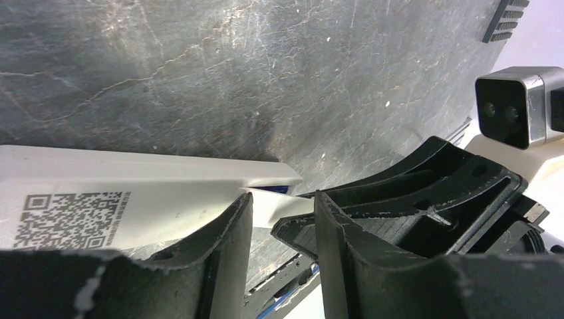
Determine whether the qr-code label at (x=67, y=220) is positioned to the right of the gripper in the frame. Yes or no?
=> no
